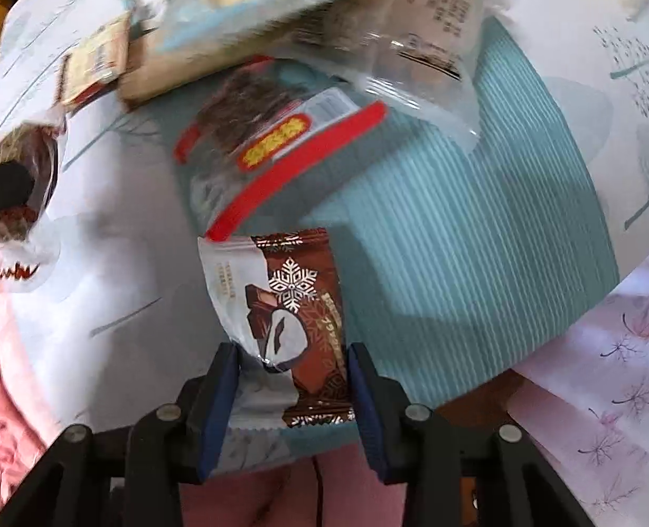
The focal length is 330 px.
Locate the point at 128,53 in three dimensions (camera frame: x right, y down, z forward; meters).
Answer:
(-0.124, -0.140, 0.149)

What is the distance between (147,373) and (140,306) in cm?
4.4

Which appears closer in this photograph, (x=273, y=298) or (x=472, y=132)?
(x=273, y=298)

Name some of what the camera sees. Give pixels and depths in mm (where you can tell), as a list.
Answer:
- clear red-trimmed packet (280, 147)
- brown chocolate snack packet (296, 321): 112 mm
- teal mat (476, 242): 159 mm

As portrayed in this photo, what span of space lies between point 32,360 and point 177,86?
0.25 metres

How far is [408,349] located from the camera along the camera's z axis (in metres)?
0.16

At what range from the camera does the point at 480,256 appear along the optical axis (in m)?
0.16

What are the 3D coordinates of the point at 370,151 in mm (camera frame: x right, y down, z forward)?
(25, -58, 161)

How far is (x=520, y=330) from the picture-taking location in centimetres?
15.8

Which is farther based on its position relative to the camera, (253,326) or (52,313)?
(52,313)

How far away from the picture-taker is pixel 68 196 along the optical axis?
0.575ft

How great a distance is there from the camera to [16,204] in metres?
0.08

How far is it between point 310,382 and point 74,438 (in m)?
0.08

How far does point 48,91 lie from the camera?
17.7 cm

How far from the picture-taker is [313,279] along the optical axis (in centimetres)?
11.7

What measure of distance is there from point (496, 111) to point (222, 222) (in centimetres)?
16.4

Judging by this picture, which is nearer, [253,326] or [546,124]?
[253,326]

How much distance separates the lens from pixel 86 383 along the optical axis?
0.18 meters
